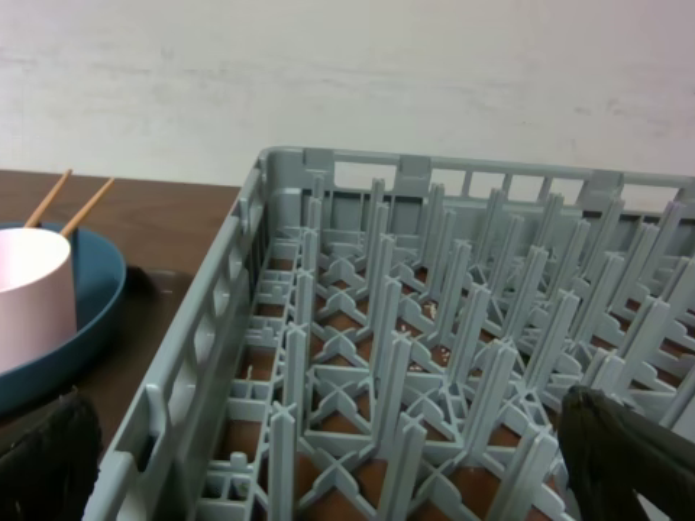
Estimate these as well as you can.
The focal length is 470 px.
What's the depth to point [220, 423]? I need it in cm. 27.2 cm
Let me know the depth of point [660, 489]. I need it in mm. 66 mm
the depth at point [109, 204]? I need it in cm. 53.4 cm
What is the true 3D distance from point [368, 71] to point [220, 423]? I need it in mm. 424 mm
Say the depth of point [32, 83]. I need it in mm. 542 mm
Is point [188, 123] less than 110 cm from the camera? Yes
